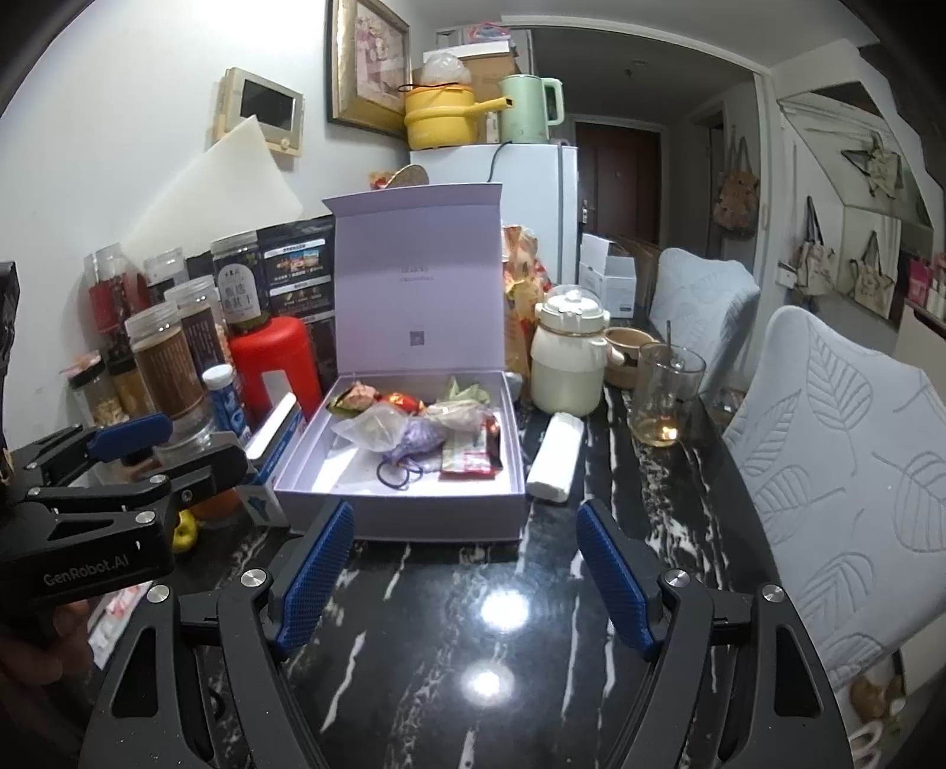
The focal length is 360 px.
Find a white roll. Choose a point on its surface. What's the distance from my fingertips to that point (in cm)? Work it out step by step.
Where the fingertips would meet: at (468, 504), depth: about 12.9 cm
White roll: at (557, 456), depth: about 37.7 cm
Ahead = object depth - fingertip depth = 37.7 - 12.9 = 24.8 cm
Right of the fingertips: about 9.6 cm
Down from the fingertips: about 1.9 cm
Distance = sqrt(ahead^2 + right^2 + down^2) = sqrt(24.8^2 + 9.6^2 + 1.9^2) = 26.7 cm
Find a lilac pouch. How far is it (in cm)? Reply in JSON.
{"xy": [417, 438], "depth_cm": 39.2}
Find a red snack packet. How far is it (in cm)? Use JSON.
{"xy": [470, 456], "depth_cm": 39.1}
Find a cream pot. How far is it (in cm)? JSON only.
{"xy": [567, 361], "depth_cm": 41.6}
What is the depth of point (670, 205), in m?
2.842
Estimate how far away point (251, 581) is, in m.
0.075
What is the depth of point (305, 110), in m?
0.555
